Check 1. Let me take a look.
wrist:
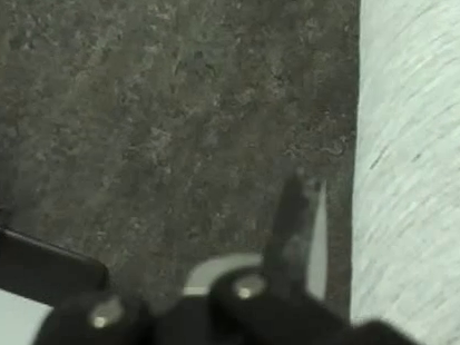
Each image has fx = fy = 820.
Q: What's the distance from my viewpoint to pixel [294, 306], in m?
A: That's 0.11 m.
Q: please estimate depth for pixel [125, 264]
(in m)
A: That's 1.94 m.
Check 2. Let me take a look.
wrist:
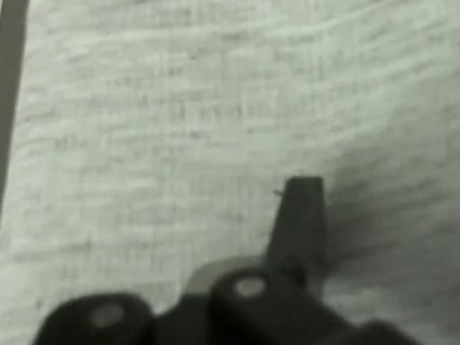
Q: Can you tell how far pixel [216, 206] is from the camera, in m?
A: 0.17 m.
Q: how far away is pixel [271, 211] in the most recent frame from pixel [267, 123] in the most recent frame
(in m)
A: The distance is about 0.02 m.
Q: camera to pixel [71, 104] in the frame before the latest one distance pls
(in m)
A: 1.76 m or so.
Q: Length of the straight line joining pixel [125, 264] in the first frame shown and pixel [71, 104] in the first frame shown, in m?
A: Looks like 0.40 m.
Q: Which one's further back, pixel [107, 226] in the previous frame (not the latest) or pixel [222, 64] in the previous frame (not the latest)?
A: Pixel [107, 226] in the previous frame (not the latest) sits farther back.
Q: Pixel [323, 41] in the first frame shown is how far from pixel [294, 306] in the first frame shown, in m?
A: approx 1.49 m
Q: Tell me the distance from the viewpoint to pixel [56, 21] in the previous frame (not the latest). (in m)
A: It's roughly 1.67 m from the lens.
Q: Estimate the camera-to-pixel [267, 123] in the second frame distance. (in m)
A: It's roughly 0.17 m from the lens.
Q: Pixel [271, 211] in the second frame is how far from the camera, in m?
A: Its depth is about 0.16 m.
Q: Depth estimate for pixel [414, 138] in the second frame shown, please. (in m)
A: Estimated at 0.15 m.
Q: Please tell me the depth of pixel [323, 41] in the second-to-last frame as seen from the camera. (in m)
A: 1.57 m from the camera.
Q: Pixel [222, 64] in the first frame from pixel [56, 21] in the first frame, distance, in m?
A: I get 0.33 m.
